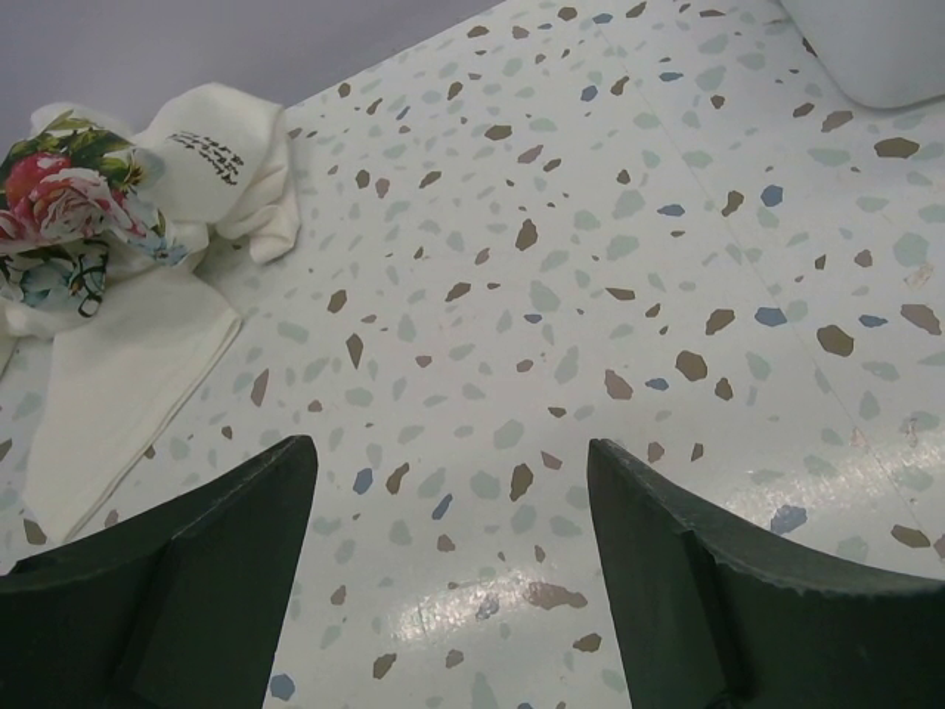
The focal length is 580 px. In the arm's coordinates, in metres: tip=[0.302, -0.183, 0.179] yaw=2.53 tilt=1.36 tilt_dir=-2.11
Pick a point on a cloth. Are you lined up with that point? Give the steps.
Cloth: pixel (110, 214)
Going straight down, the gripper lands at: (570, 560)
Error right in the image ~ -0.251 m
Error up in the image ~ 0.201 m
Image right, in the arm's axes = (cos(yaw), sin(yaw)) = (cos(2.53), sin(2.53)) = (-0.819, 0.574)
Image up, in the arm's axes = (-sin(yaw), cos(yaw)) = (-0.574, -0.819)
Move = error right * image right + error up * image up = -0.251 * (-0.819, 0.574) + 0.201 * (-0.574, -0.819) = (0.090, -0.309) m
New position = tip + move = (0.302, -0.183) + (0.090, -0.309) = (0.392, -0.492) m
Length of the move = sqrt(0.090**2 + (-0.309)**2) = 0.322 m
Lined up (within 0.02 m)? 0.322 >= 0.02, so no
